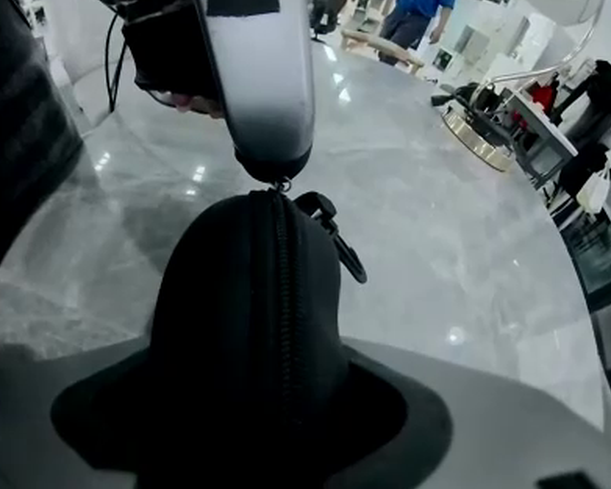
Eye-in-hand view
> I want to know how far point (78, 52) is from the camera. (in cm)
54.1
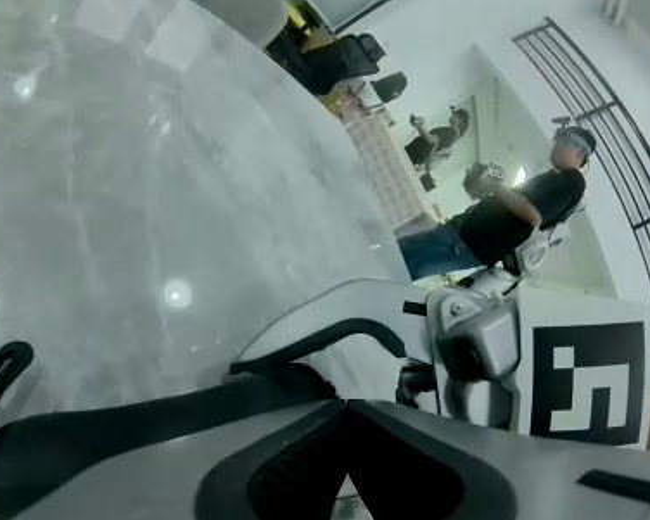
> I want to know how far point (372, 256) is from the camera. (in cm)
43.6
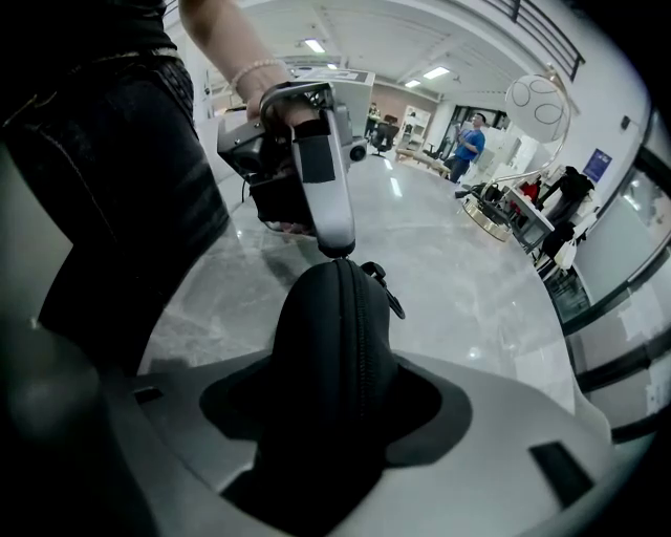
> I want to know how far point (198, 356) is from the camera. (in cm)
9.2
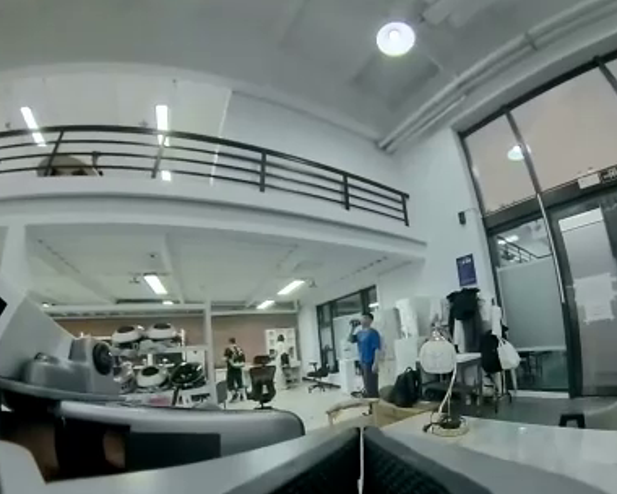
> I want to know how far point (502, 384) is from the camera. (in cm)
211.8
